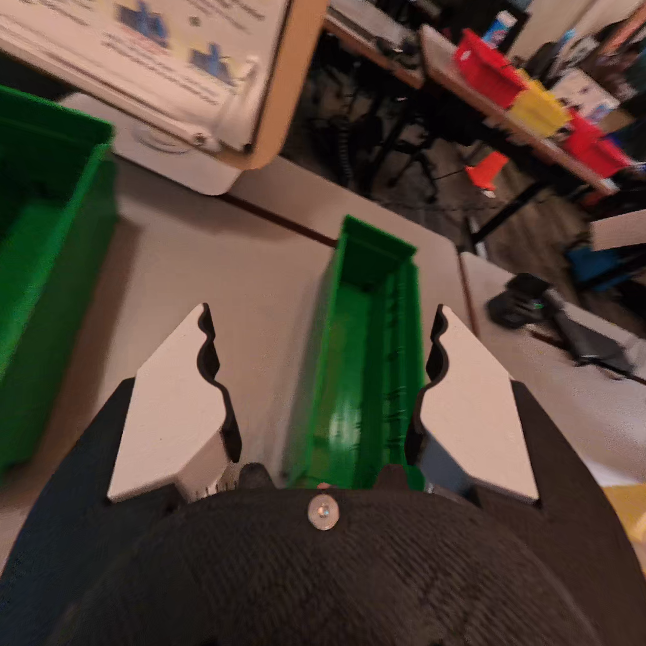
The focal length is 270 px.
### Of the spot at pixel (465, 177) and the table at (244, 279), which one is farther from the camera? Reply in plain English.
The more distant is the spot at pixel (465, 177).

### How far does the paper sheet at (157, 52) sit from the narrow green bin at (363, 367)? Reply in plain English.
Around 389 mm, point to point.

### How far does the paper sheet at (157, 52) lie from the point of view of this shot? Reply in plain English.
About 257 mm.

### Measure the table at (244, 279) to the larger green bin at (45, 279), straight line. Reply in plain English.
Best guess: 195 mm.

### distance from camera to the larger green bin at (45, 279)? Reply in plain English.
Approximately 171 mm.

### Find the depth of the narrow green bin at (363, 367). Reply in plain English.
Approximately 352 mm.

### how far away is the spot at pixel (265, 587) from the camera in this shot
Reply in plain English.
It's about 41 mm away.

